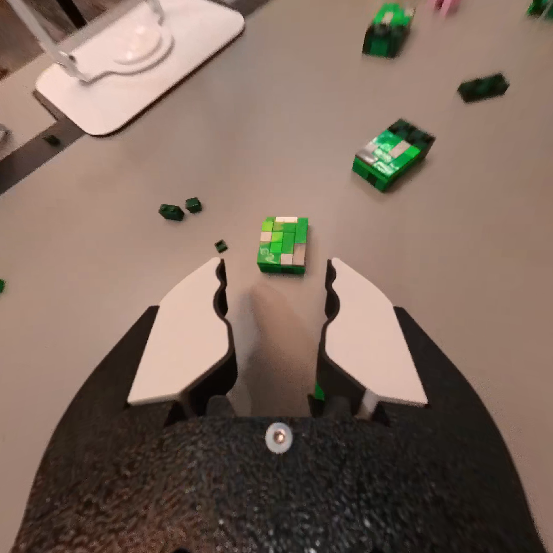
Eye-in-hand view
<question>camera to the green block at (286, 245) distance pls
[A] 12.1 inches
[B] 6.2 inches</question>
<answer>B</answer>
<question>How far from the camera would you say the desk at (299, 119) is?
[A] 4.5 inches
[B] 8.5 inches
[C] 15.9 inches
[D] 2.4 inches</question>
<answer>B</answer>
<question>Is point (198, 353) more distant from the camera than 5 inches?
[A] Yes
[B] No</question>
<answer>B</answer>
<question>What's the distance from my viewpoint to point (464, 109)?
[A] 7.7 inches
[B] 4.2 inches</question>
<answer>A</answer>
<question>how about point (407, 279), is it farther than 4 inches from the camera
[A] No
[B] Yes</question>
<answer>B</answer>
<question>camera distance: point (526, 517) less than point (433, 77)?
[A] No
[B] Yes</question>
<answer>B</answer>
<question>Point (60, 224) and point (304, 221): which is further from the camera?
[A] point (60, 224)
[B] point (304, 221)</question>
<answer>A</answer>
